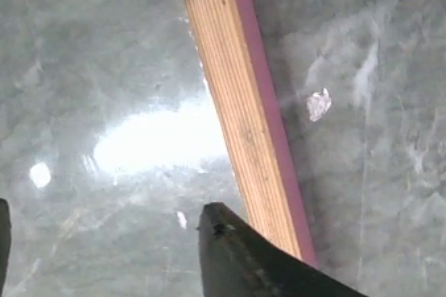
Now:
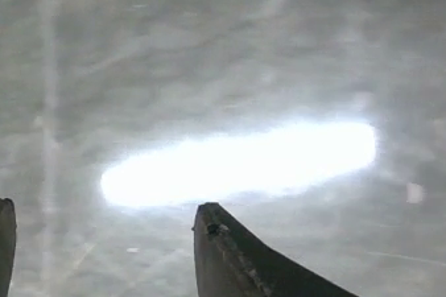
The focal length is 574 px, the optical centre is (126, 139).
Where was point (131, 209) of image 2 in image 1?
out of view
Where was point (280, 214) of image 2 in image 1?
[88, 245]
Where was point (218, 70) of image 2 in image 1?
[7, 130]
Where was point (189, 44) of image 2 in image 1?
out of view
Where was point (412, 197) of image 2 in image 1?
[181, 222]
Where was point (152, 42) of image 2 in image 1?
out of view
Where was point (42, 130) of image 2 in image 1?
out of view
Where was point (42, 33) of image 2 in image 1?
out of view
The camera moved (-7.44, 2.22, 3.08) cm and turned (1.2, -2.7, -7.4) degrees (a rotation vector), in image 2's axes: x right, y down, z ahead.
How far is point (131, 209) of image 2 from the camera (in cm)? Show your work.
In image 1: out of view, so can't triangulate
Depth by eye: about 27.0 cm
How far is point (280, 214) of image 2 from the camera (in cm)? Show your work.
In image 1: (88, 245)
Lens distortion: small
With the camera's turn undone = (88, 245) rotated by (-1.2, 2.7, 7.4) degrees = (101, 253)
Parallax in x = 101 - 280 = -179 px
Pixels from centre = 101 - 126 = -25 px
Depth = (focal length * move right - pixels from centre * move ahead) / parallax = (574 * (-7.44) - (-25) * 3.08) / (-179) = (-4270.56 - (-77)) / (-179) = -4193.56 / (-179) = 23.4 cm
